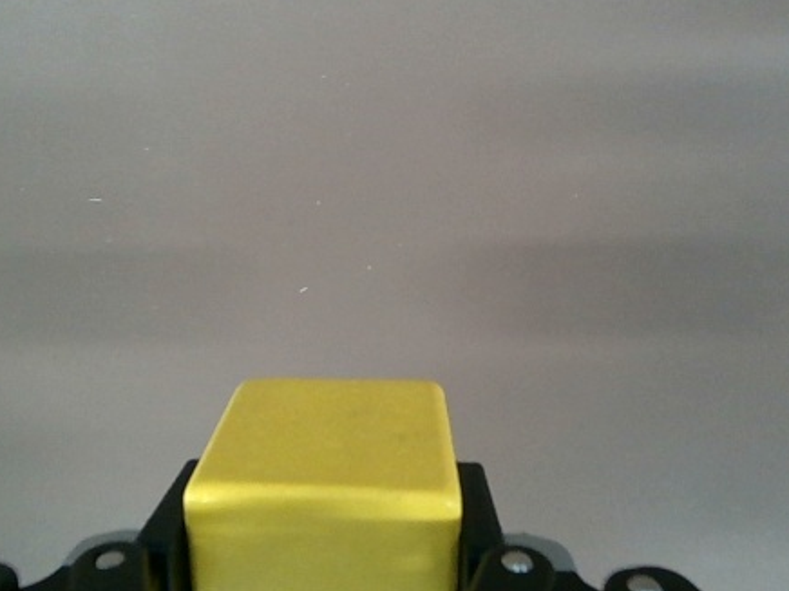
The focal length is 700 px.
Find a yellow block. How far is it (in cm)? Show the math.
Location: (321, 501)
Endpoints: (189, 528), (458, 528)
Size in pixels = 458 - 189 = 269 px
Actual size ~ 4.8 cm
Depth = focal length * actual size / size in pixels = 700 * 4.8 / 269 = 12.5 cm
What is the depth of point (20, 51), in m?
0.35
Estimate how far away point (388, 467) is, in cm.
13.1
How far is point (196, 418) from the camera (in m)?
0.43
